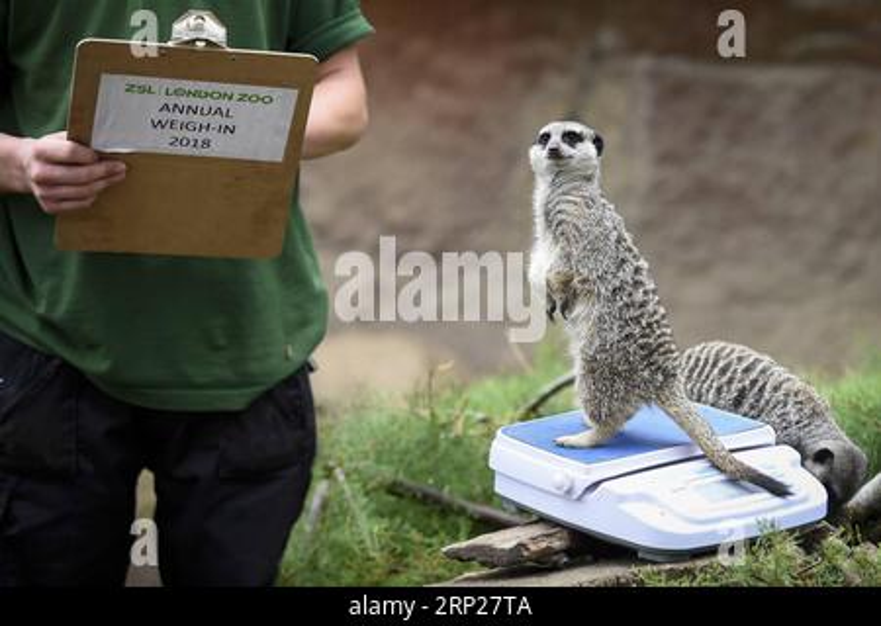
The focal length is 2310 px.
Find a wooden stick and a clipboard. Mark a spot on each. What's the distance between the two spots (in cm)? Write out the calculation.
Wooden stick: at (519, 546), depth ≈ 304.1 cm
Clipboard: at (188, 147), depth ≈ 283.9 cm
Gap in the image plane ≈ 65.7 cm
Depth gap = 304.1 − 283.9 = 20.2 cm
Total distance = √(gap in the image plane² + depth gap²) = √(65.7² + 20.2²) = 68.7 cm
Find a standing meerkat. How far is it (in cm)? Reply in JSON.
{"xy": [607, 302], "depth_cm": 296.6}
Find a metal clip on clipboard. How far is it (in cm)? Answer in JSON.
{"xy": [198, 30], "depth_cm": 286.8}
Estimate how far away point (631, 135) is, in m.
3.58
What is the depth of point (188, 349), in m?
3.19
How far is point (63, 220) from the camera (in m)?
2.91
